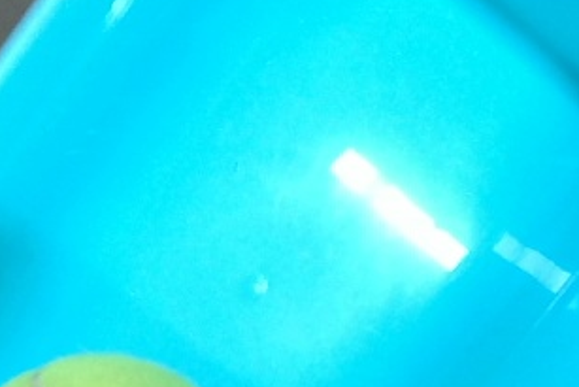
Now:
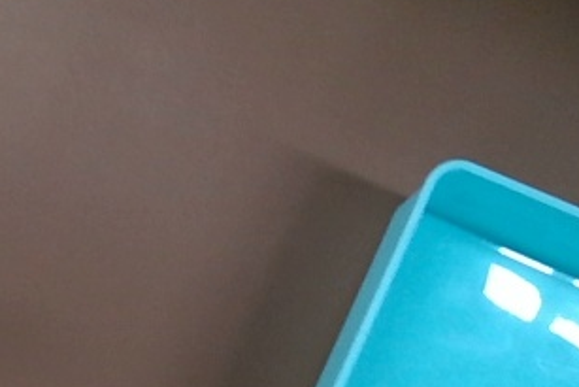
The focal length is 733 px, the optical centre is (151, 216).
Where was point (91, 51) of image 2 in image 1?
out of view
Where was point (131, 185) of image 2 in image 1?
out of view
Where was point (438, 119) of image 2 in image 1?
out of view
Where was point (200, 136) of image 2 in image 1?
out of view
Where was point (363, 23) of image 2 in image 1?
out of view
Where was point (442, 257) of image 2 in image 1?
out of view
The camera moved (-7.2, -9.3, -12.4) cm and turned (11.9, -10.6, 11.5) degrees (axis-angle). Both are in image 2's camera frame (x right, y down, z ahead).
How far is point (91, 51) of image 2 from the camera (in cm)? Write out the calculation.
In image 1: out of view, so can't triangulate
Depth ≈ 44.2 cm
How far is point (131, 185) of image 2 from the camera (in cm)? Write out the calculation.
In image 1: out of view, so can't triangulate
Depth ≈ 43.5 cm
